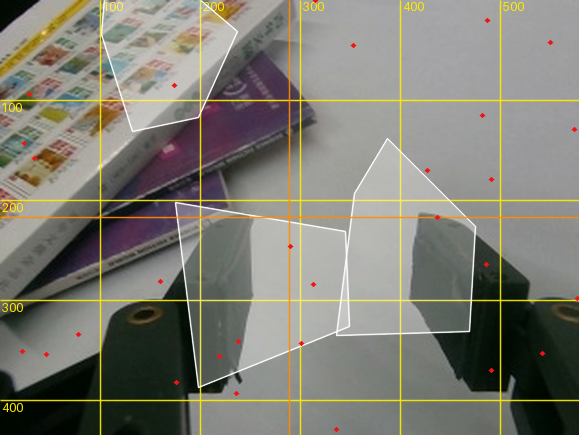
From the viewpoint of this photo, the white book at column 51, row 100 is 23.5 cm away.
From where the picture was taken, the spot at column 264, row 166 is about 21.1 cm away.
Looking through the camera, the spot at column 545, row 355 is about 6.0 cm away.
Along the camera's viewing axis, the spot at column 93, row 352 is 17.0 cm out.
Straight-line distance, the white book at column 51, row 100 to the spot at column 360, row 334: 22.1 cm.
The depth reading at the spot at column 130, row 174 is 19.9 cm.
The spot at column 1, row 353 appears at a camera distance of 18.2 cm.
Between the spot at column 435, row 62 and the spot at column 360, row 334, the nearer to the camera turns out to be the spot at column 360, row 334.
